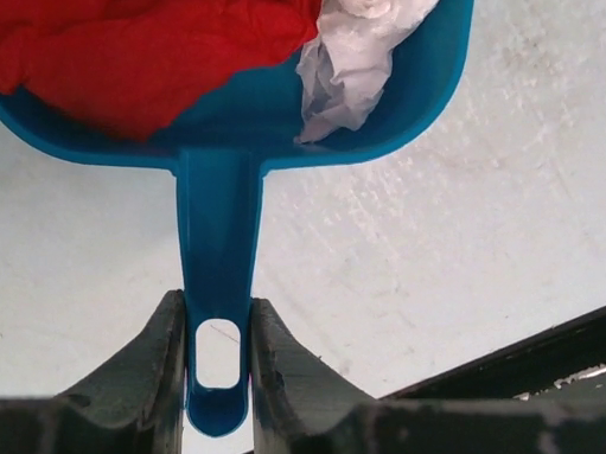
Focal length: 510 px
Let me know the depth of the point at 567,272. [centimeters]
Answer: About 20.6 centimeters from the camera.
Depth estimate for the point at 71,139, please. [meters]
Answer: Maybe 0.116 meters.
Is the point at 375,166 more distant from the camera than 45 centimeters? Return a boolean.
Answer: False
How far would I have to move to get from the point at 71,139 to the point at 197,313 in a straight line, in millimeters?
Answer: It comes to 52 millimeters.
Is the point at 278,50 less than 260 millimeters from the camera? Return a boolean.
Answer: True
